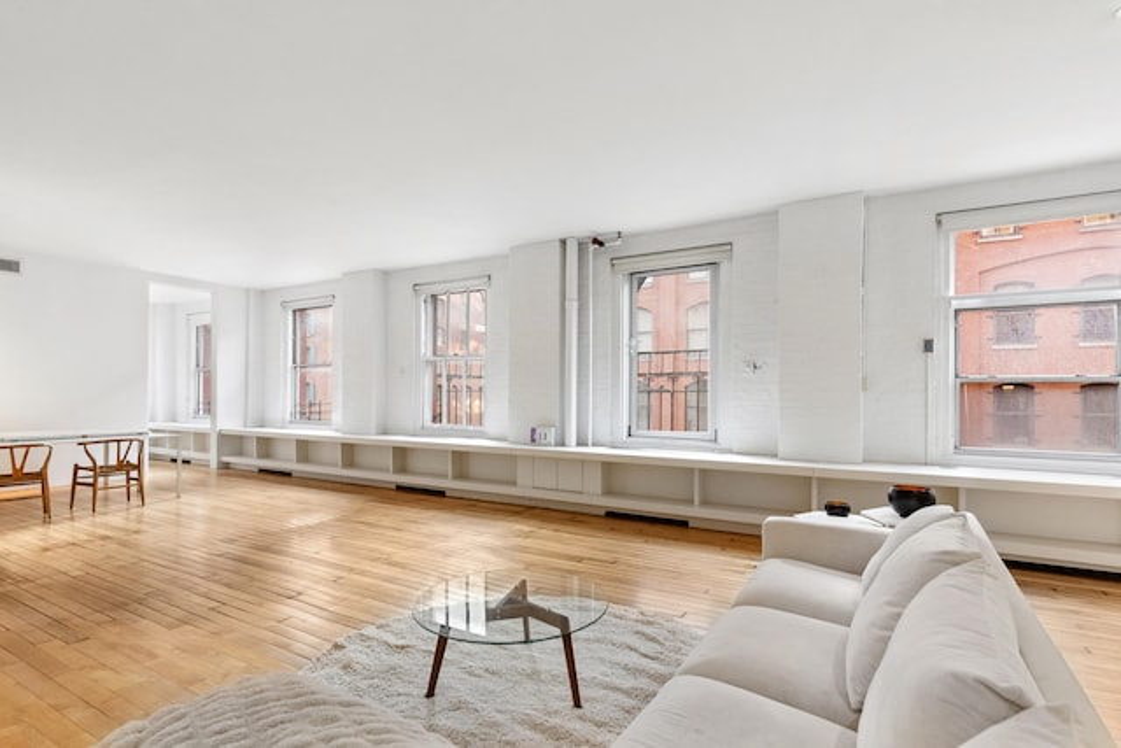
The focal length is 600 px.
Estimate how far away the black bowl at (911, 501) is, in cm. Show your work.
Edge pixels: (888, 501), (936, 501)
Actual size ≈ 24.1 cm
Size in pixels = 936 − 888 = 48 px
Depth = focal length × actual size / size in pixels = 600 × 24.1 / 48 = 301.2 cm
